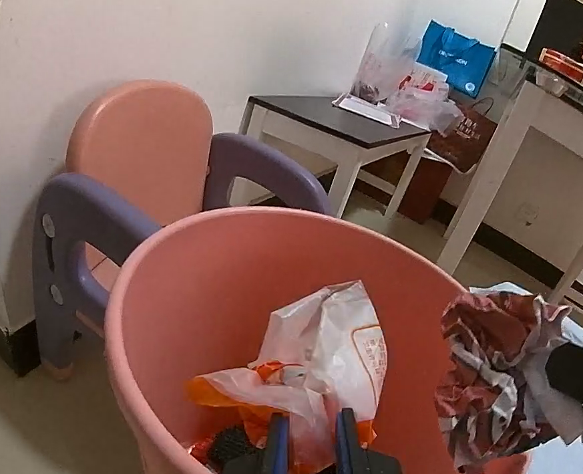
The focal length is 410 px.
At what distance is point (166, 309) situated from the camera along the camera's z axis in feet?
0.731

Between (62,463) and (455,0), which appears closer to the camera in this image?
(62,463)

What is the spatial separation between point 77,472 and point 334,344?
25.29 inches

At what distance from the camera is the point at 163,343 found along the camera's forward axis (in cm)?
22.4

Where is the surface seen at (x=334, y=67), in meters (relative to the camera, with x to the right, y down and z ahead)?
(0.136, -0.571, 1.291)

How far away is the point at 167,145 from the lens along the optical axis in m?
0.627

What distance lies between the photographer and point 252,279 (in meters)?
0.283

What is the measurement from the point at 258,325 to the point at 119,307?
156 millimetres

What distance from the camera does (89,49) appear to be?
513 mm

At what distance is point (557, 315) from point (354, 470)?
112mm

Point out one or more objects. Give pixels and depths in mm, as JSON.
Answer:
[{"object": "pink bucket", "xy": [202, 279], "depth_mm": 254}, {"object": "low dark-topped table", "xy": [343, 124], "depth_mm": 996}]

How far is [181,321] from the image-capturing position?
0.243 meters

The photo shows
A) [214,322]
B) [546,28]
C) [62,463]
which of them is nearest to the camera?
[214,322]

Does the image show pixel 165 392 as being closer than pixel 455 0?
Yes

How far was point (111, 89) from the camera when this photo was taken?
521 millimetres

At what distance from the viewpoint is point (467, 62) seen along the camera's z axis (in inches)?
62.65

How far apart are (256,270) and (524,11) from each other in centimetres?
193.2

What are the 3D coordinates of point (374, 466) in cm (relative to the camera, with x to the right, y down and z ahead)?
(1.9, 5.3, 8.4)
